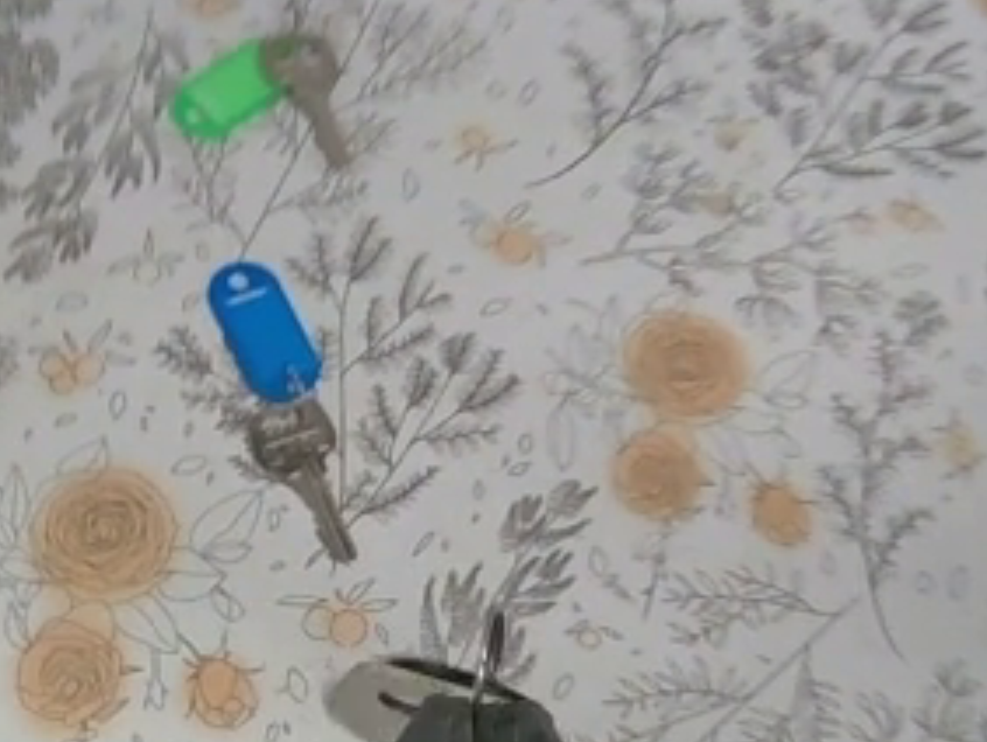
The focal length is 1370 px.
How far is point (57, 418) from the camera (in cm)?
38.3
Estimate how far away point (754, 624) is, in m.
0.396
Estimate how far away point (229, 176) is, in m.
0.424
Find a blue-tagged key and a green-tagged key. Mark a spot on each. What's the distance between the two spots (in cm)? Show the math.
Blue-tagged key: pixel (267, 341), depth ≈ 39.7 cm
Green-tagged key: pixel (229, 89), depth ≈ 43.6 cm
Gap across the image ≈ 8.9 cm
Depth gap = 43.6 − 39.7 = 3.9 cm
Total distance = √(gap across the image² + depth gap²) = √(8.9² + 3.9²) = 9.7 cm
